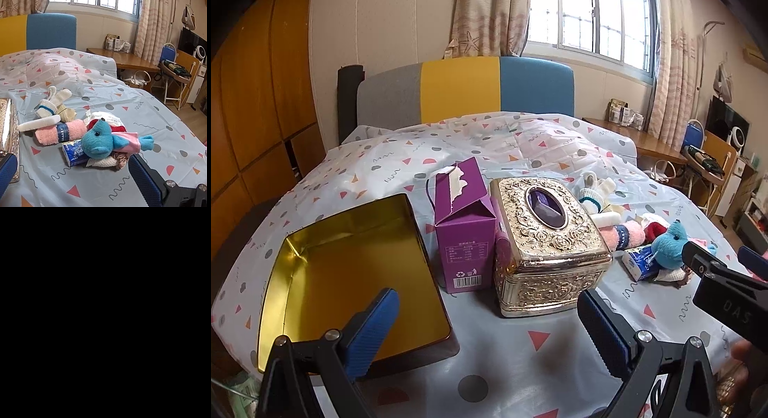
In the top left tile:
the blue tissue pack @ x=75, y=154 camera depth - 10.1 inches
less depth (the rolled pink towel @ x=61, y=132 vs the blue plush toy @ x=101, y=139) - the blue plush toy
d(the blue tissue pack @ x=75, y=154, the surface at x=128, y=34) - 59.8 inches
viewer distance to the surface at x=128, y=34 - 55.7 inches
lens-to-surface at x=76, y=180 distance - 9.2 inches
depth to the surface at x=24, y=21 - 28.9 inches
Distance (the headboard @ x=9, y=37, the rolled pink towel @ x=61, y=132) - 35.0 inches
